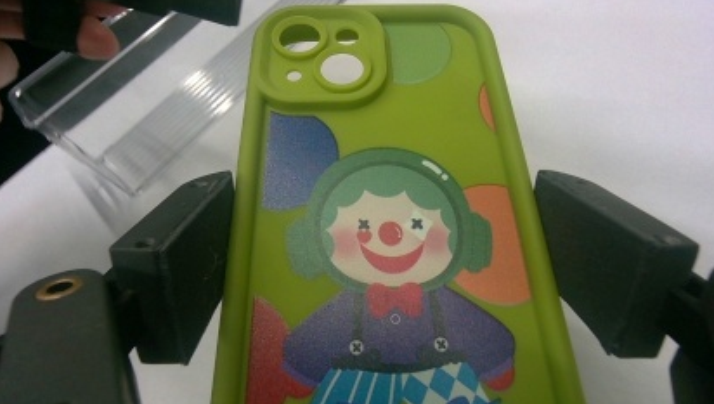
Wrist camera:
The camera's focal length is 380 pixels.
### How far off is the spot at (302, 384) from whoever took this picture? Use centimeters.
about 7.0 cm

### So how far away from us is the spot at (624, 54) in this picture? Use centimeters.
about 17.6 cm

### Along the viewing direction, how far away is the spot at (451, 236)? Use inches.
about 3.2 in

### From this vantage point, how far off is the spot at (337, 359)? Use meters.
about 0.072 m

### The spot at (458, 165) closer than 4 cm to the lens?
nope

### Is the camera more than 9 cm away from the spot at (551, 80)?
yep

